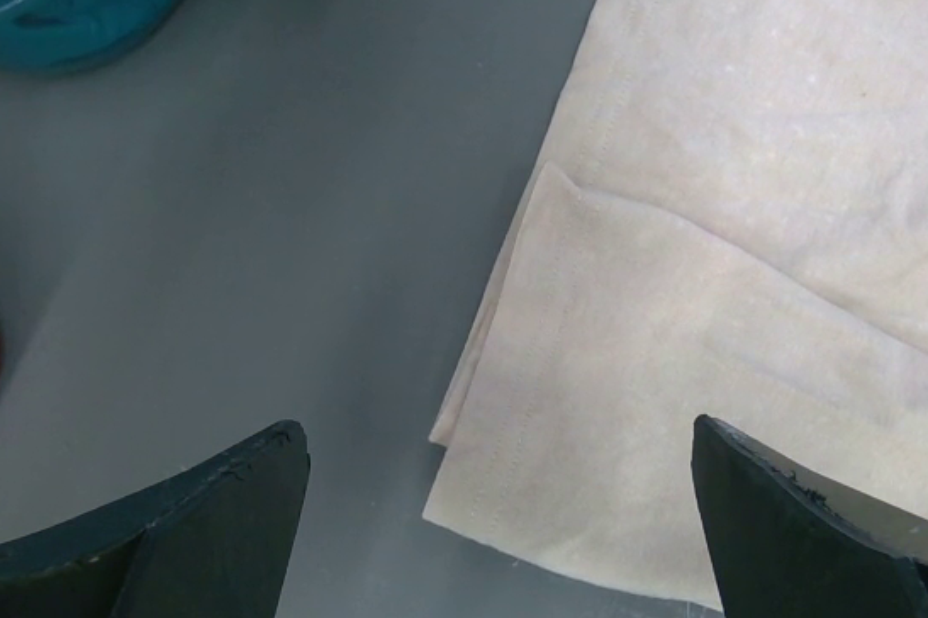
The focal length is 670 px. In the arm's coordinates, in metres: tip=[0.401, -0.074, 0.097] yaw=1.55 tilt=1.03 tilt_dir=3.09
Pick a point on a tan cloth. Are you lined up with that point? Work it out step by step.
Tan cloth: at (816, 102)
Where the gripper would land if lowered vertically: (490, 442)
Error right in the picture ≈ 0.119 m
Error up in the picture ≈ 0.120 m
Picture right, in the arm's axes = (cos(yaw), sin(yaw)) = (cos(1.55), sin(1.55)) = (0.021, 1.000)
Picture up, in the arm's axes = (-sin(yaw), cos(yaw)) = (-1.000, 0.021)
Move = error right · picture right + error up · picture up = 0.119 · (0.021, 1.000) + 0.120 · (-1.000, 0.021) = (-0.118, 0.122) m
Goal = tip + move = (0.401, -0.074) + (-0.118, 0.122) = (0.283, 0.048) m
Distance to move = √((-0.118)² + 0.122²) = 0.170 m
Lined up (within 0.02 m)? 0.170 ≥ 0.02, so no
